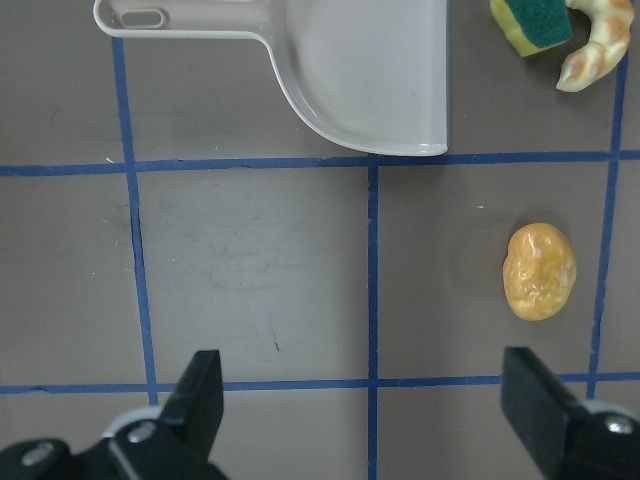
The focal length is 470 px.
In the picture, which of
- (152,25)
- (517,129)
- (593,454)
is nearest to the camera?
(593,454)

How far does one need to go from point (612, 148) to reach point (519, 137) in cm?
9.4

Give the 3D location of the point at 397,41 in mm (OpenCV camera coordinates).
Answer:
(65, -185, 437)

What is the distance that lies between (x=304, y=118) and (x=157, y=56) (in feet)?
0.507

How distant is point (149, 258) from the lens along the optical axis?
47.7 cm

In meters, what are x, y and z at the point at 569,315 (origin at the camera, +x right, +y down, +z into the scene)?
(0.255, 0.081, 0.494)

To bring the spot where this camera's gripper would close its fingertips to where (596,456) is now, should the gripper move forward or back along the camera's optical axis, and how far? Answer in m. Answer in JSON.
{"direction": "back", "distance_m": 0.079}

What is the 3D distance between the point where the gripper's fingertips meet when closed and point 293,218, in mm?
320

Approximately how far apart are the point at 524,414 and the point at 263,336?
15.39 inches

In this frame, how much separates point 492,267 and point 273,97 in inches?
10.97

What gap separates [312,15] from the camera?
0.432 metres

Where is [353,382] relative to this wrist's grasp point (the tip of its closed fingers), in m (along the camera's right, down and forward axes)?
(0.016, 0.117, 0.347)

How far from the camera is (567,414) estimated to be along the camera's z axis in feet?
0.351

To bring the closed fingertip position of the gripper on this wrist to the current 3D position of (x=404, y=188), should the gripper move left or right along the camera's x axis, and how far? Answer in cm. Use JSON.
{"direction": "right", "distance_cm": 6.4}

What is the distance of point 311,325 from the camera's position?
492 millimetres

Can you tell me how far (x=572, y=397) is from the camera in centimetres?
11.0

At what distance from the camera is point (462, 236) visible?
476 millimetres

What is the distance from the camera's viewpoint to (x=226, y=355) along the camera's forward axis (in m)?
0.498

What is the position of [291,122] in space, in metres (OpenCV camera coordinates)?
(-0.035, -0.112, 0.452)

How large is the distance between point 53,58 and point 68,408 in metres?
0.363

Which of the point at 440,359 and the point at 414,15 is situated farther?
the point at 440,359

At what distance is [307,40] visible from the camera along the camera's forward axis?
0.437 metres

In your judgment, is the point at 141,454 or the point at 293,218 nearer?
the point at 141,454

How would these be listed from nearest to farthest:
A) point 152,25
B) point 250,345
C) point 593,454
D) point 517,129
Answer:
point 593,454 → point 152,25 → point 517,129 → point 250,345

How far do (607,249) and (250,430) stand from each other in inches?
16.75

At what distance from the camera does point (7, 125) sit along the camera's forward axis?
0.450 metres
